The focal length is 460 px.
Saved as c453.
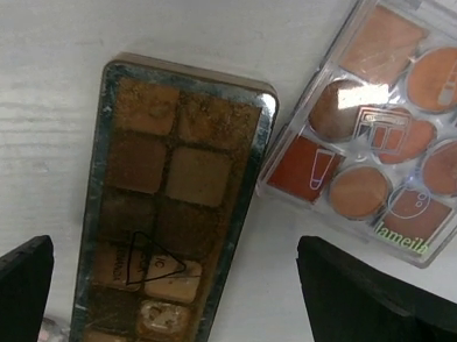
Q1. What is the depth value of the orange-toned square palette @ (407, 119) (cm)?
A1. 14.5 centimeters.

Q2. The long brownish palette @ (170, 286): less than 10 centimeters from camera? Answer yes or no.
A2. No.

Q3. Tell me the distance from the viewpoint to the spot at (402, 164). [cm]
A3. 15.0 centimeters.

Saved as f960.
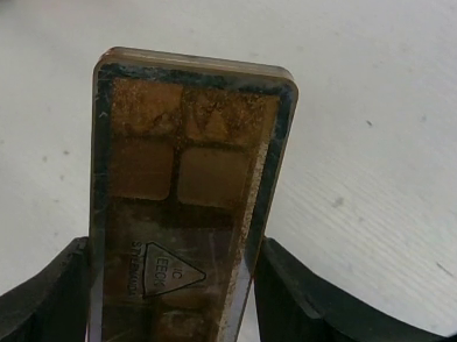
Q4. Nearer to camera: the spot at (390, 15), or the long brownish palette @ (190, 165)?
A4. The long brownish palette @ (190, 165).

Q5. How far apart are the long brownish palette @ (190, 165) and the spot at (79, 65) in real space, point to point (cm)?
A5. 20.8 centimeters.

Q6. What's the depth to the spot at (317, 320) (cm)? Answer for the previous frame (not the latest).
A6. 13.2 centimeters.

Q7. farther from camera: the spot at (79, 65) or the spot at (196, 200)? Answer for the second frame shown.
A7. The spot at (79, 65).

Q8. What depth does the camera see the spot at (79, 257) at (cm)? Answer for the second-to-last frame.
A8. 15.6 centimeters.

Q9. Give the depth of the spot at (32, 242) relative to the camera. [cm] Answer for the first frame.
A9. 13.4 centimeters.

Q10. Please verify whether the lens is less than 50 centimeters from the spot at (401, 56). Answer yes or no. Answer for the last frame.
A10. Yes.

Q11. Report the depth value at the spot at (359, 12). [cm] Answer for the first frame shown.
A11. 13.4 centimeters.

